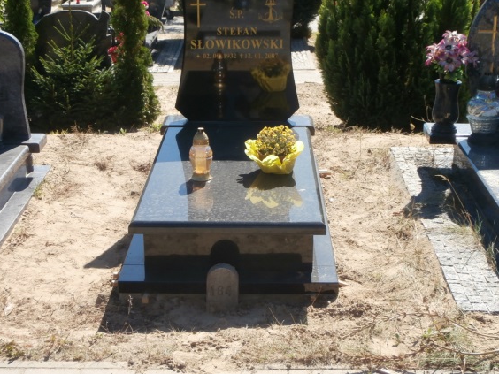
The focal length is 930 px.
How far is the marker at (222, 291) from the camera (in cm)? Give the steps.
Edge pixels: (222, 263), (222, 311)
Actual size across the line of sight ≈ 19.4 cm
Size in the image = 311 - 263 = 48 px
Distance from the camera = focal length * actual size / size in the image = 930 * 19.4 / 48 = 375.9 cm
